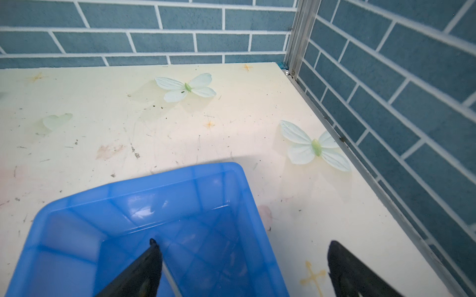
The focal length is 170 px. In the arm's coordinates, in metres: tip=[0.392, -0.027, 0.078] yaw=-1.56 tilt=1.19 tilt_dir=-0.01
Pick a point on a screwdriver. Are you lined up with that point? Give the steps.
Screwdriver: pixel (170, 279)
Going straight down, the gripper lands at: (235, 270)
Gap right in the picture ≈ -0.053 m
Gap up in the picture ≈ -0.006 m
Picture right, in the arm's axes = (cos(yaw), sin(yaw)) = (cos(-1.56), sin(-1.56)) = (0.011, -1.000)
Picture up, in the arm's axes = (-sin(yaw), cos(yaw)) = (1.000, 0.011)
Move = gap right * picture right + gap up * picture up = -0.053 * (0.011, -1.000) + (-0.006) * (1.000, 0.011) = (-0.007, 0.053) m
Target = tip + move = (0.392, -0.027) + (-0.007, 0.053) = (0.385, 0.026) m
Distance to move = sqrt((-0.007)^2 + 0.053^2) = 0.053 m
Lined up (within 0.02 m)? 0.053 >= 0.02, so no
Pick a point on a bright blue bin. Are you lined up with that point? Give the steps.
Bright blue bin: pixel (196, 195)
Going straight down, the gripper lands at: (235, 270)
Gap right in the picture ≈ -0.037 m
Gap up in the picture ≈ 0.046 m
Picture right, in the arm's axes = (cos(yaw), sin(yaw)) = (cos(-1.56), sin(-1.56)) = (0.011, -1.000)
Picture up, in the arm's axes = (-sin(yaw), cos(yaw)) = (1.000, 0.011)
Move = gap right * picture right + gap up * picture up = -0.037 * (0.011, -1.000) + 0.046 * (1.000, 0.011) = (0.046, 0.038) m
Target = tip + move = (0.392, -0.027) + (0.046, 0.038) = (0.438, 0.011) m
Distance to move = sqrt(0.046^2 + 0.038^2) = 0.060 m
Lined up (within 0.02 m)? 0.060 >= 0.02, so no
